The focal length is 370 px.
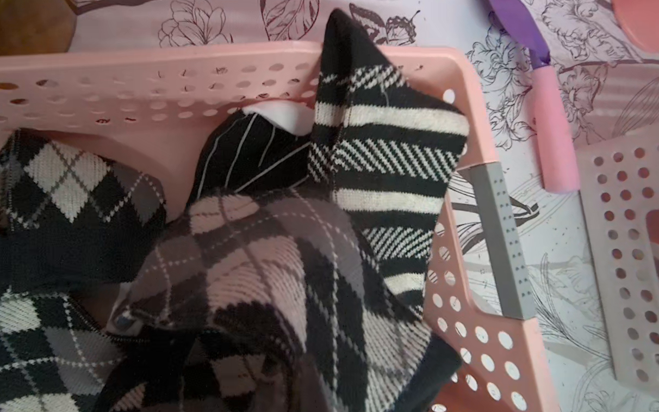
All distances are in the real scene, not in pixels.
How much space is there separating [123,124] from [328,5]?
178 mm

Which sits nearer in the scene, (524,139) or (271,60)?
(271,60)

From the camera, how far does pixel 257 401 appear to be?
78 mm

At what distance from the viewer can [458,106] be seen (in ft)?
0.721

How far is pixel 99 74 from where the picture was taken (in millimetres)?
144

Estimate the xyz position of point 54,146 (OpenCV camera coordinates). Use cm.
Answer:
(-14.4, -2.9, 17.5)

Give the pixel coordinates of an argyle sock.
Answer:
[266,269]

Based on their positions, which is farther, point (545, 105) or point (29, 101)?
point (545, 105)

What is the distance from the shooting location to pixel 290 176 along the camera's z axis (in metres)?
0.221

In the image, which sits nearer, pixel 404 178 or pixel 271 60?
pixel 271 60

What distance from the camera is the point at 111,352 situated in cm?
17.6

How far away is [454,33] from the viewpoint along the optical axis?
1.071ft

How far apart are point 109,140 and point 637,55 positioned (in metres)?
0.533

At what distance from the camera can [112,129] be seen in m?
0.199

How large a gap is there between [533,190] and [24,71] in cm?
36.8

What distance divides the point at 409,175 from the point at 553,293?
20.7 centimetres

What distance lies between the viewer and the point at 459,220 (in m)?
0.306

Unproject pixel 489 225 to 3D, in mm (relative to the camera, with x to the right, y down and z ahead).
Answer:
(88, 9, 218)
